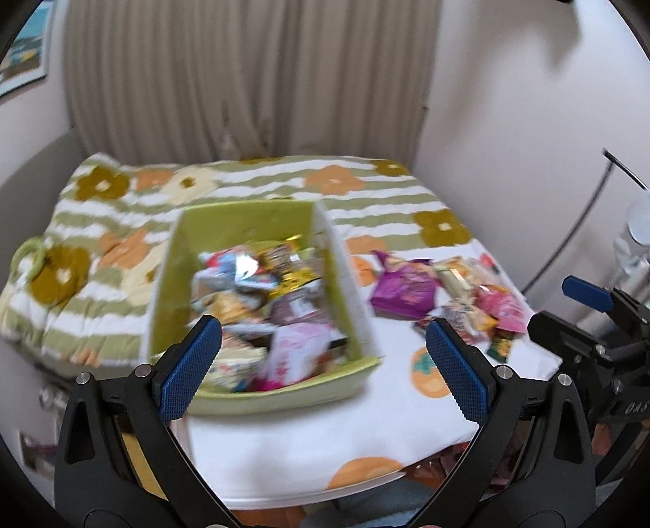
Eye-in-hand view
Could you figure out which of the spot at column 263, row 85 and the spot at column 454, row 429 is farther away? The spot at column 263, row 85.
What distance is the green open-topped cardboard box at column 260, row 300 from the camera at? 38.2 centimeters.
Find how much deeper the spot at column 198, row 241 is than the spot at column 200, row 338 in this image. 32.6 centimeters.
